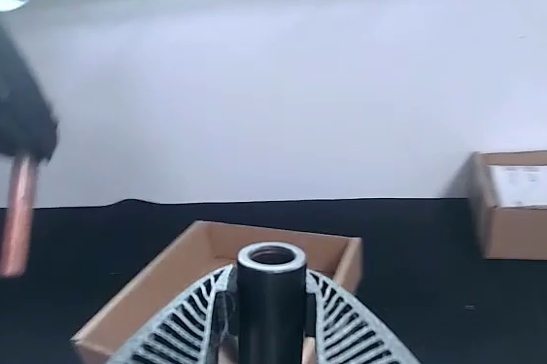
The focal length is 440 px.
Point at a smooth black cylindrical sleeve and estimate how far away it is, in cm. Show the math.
Position in the image: (270, 267)
Endpoints: (239, 314), (305, 314)
Size in the image = 305 − 239 = 66 px
Real size ≈ 1.9 cm
Depth = focal length × real size / size in the image = 440 × 1.9 / 66 = 12.7 cm
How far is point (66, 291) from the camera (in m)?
0.409
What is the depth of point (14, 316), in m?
0.389
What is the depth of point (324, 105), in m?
0.439
